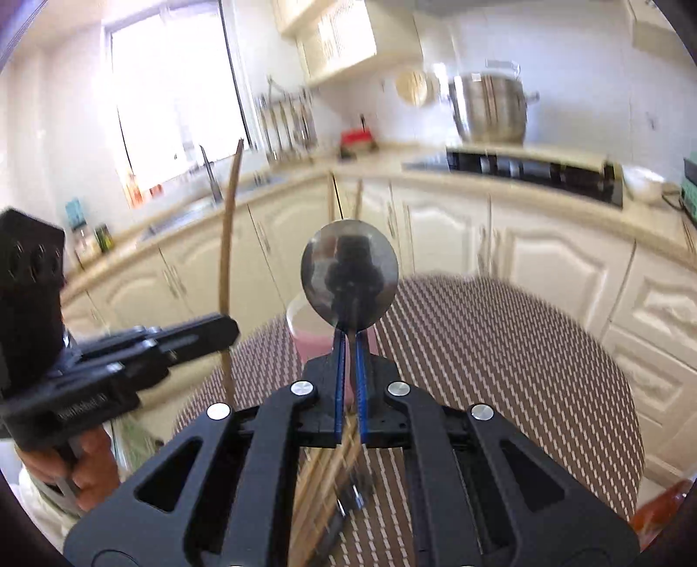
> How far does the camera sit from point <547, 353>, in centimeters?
Roughly 25.6 cm from the viewpoint.
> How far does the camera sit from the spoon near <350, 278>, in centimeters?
Roughly 11.6 cm from the viewpoint.
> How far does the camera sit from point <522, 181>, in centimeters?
Roughly 59.4 cm from the viewpoint.
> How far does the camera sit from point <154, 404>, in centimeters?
Roughly 107.2 cm from the viewpoint.
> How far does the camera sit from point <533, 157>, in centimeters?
Roughly 57.7 cm from the viewpoint.
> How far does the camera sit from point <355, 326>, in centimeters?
Roughly 11.7 cm from the viewpoint.
